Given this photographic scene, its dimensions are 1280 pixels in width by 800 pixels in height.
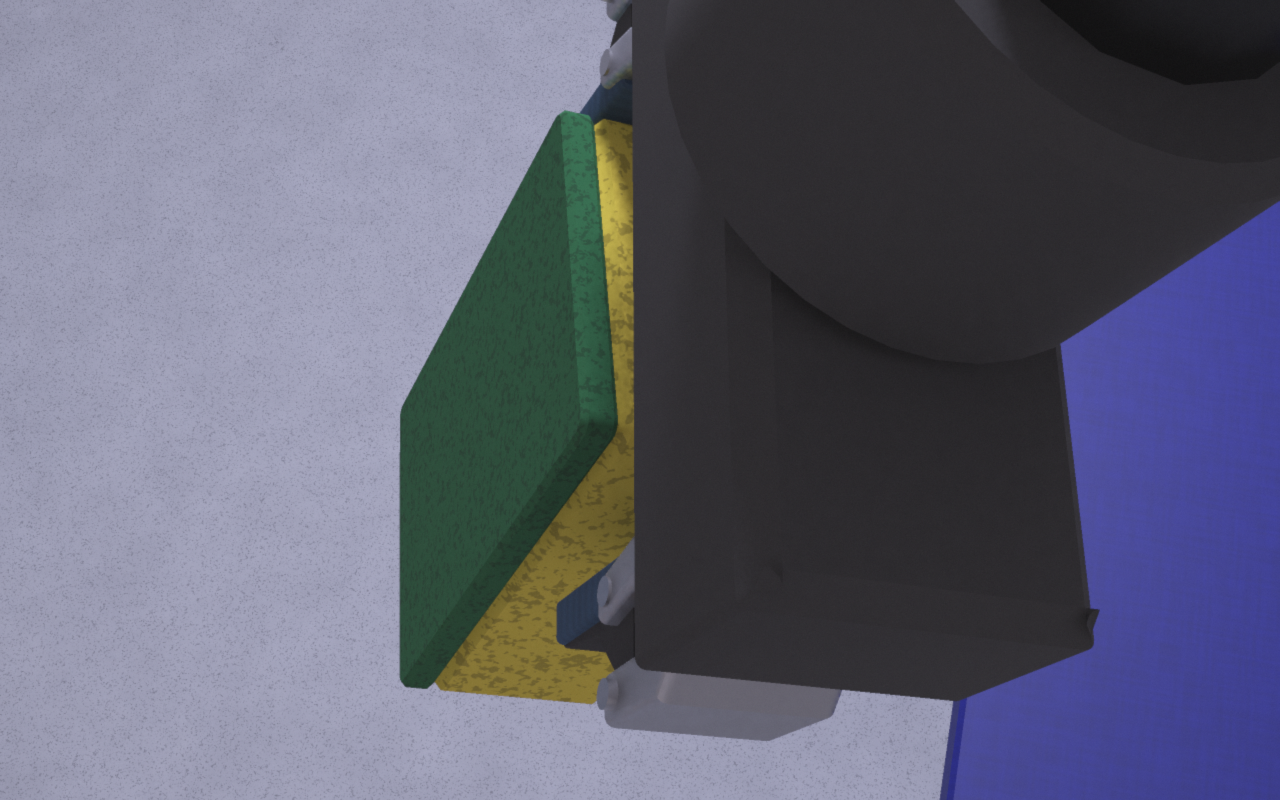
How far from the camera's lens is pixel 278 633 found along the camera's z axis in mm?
1412

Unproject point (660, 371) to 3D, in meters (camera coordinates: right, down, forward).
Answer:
(0.003, -0.004, 0.215)

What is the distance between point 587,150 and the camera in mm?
279

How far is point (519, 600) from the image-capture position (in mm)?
294

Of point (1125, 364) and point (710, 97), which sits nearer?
point (710, 97)

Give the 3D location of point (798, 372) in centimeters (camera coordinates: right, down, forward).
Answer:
(1.8, -0.3, 19.4)

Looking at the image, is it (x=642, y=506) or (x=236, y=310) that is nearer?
(x=642, y=506)

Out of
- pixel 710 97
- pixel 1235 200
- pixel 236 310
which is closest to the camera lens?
pixel 1235 200

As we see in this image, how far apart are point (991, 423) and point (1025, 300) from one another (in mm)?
22

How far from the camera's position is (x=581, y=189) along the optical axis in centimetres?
27.4

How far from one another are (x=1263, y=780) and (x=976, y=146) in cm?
44.3

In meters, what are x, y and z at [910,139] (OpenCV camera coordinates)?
(0.027, -0.026, 0.169)

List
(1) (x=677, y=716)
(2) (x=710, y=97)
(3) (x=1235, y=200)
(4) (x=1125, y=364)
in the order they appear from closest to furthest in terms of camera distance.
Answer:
(3) (x=1235, y=200) → (2) (x=710, y=97) → (1) (x=677, y=716) → (4) (x=1125, y=364)

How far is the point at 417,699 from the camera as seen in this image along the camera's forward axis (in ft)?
4.53

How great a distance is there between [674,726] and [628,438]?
0.04 metres

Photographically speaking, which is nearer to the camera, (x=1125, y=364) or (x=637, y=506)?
(x=637, y=506)

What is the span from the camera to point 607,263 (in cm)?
26.9

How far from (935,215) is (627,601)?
8.8cm

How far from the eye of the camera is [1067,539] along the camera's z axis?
0.20 m

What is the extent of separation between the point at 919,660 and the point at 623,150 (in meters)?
0.11

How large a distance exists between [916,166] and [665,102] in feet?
0.21

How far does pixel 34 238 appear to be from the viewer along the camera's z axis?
164.0cm

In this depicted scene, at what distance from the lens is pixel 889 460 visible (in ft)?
0.64
